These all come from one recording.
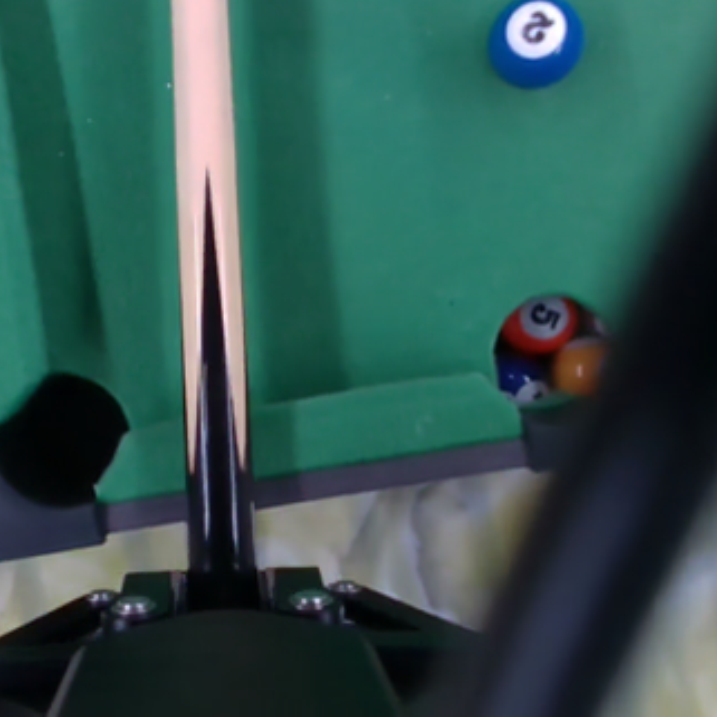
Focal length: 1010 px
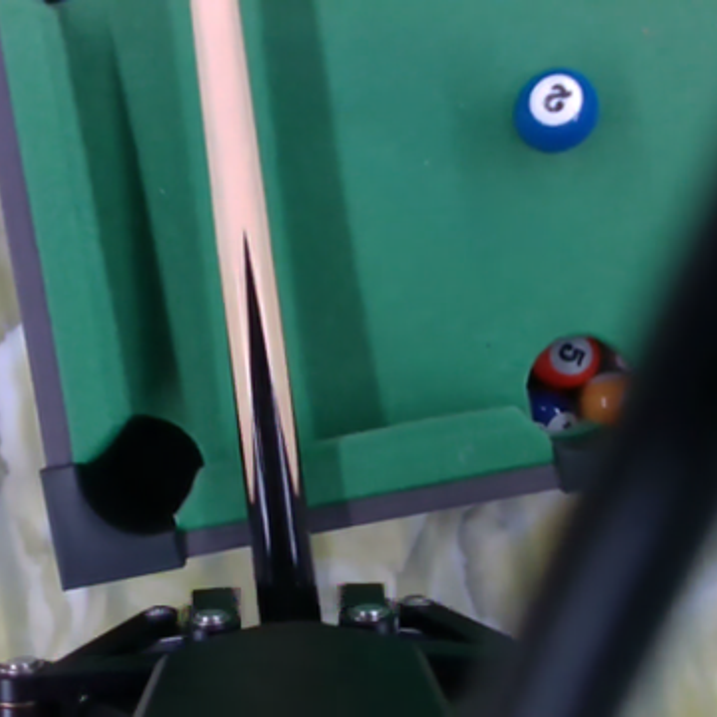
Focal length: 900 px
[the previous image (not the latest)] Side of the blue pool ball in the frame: right.
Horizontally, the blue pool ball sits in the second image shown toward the right.
